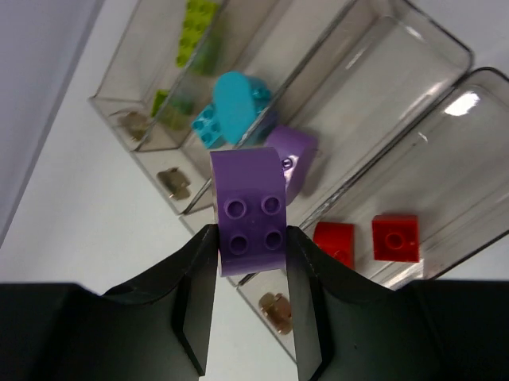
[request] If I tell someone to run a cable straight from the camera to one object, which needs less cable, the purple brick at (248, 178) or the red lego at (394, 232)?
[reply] the purple brick
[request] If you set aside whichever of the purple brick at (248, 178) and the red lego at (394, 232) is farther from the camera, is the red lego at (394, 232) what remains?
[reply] no
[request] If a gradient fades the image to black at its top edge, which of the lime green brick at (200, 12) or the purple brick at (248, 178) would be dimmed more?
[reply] the lime green brick
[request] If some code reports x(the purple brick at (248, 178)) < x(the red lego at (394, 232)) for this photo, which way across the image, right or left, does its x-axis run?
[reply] right
